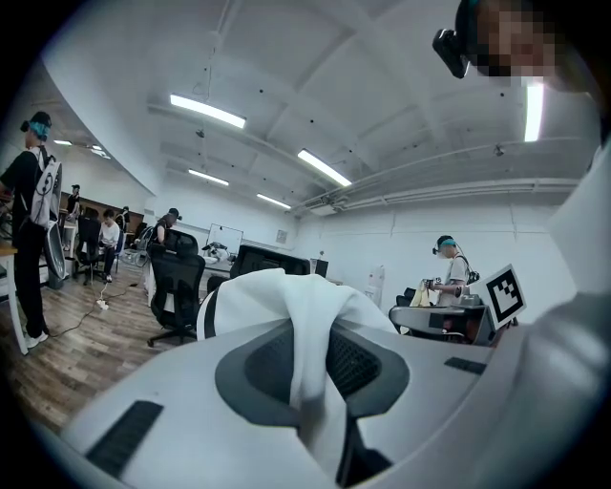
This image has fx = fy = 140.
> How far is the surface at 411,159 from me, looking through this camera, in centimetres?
I'd estimate 258.4 cm.
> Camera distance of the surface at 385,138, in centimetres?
The depth is 234.2 cm.
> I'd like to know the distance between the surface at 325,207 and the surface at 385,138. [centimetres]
Looks like 262.3 cm.
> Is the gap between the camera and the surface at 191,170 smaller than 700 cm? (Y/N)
Y
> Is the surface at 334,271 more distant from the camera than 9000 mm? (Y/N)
N
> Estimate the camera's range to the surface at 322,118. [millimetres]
Maybe 2228 mm.
